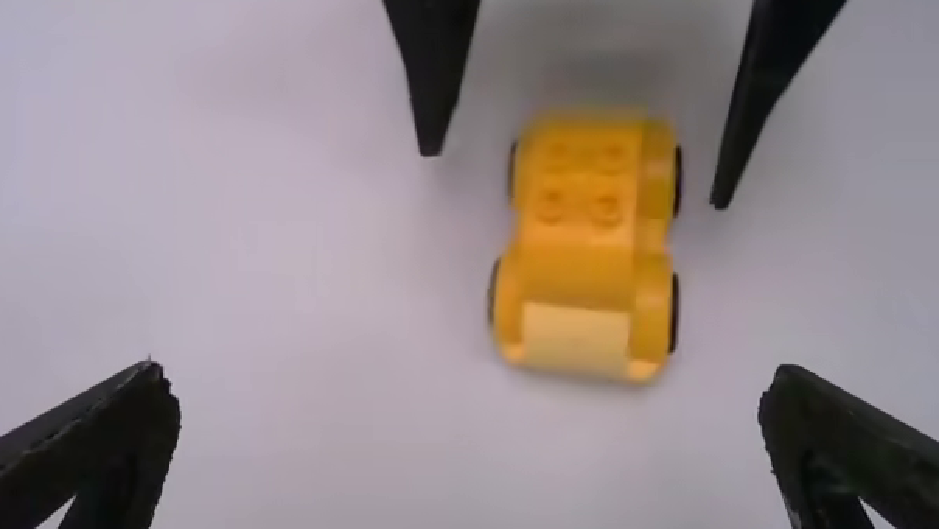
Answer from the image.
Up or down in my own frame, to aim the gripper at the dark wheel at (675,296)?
down
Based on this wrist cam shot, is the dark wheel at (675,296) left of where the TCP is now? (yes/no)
No.
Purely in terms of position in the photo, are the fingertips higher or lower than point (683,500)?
Higher.
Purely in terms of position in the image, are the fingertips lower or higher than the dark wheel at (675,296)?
Lower.
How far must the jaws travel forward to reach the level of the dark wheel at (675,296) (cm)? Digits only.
8.8
